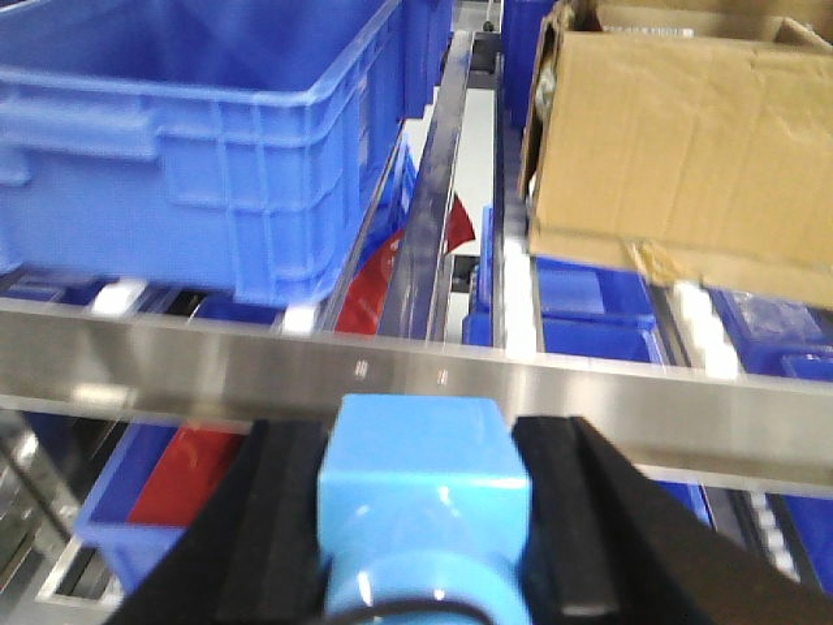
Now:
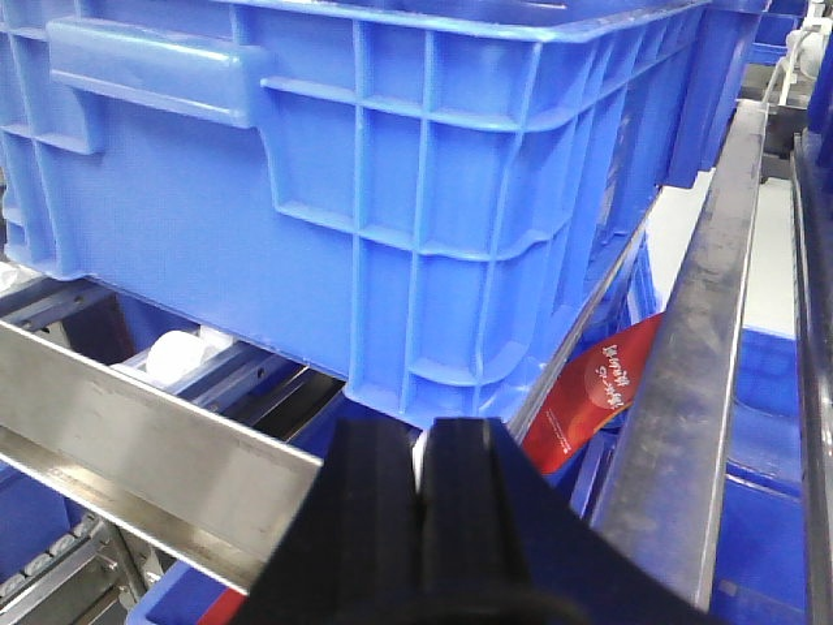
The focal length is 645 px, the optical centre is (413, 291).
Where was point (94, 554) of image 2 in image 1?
[5, 511]
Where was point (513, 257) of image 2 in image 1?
[316, 204]
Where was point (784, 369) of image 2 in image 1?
hidden
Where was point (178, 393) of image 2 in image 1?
[126, 324]
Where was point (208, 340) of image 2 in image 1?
[129, 290]
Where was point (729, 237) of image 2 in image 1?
[443, 157]
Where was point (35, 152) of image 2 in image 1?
out of view
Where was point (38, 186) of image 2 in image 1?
out of view
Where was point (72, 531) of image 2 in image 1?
out of view
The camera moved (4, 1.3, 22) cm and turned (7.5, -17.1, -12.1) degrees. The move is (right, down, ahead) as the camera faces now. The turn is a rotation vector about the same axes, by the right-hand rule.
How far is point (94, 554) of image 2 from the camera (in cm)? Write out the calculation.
Same point in image 1: (5, 511)
Lens distortion: small
Corrected for the turn = (5, 511) rotated by (-7.5, 17.1, 12.1) degrees = (186, 507)
Disparity in x = 186 - 94 = 92 px
Pixels from centre = 186 - 413 = -227 px
Depth = (focal length * move right - pixels from centre * move ahead) / disparity = (645 * 4 - (-227) * 22) / 92 = (2580 - (-4994)) / 92 = 7574 / 92 = 82.3 cm
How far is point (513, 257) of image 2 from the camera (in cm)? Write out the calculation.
Same point in image 1: (316, 204)
Lens distortion: small
Corrected for the turn = (316, 204) rotated by (-7.5, 17.1, 12.1) degrees = (520, 291)
Disparity in y = 291 - 257 = 34 px
Pixels from centre = 291 - 291 = 0 px
Depth = (focal length * move down - pixels from centre * move ahead) / disparity = (645 * 1.3 - 0 * 22) / 34 = (838.5 - 0) / 34 = 838.5 / 34 = 24.7 cm
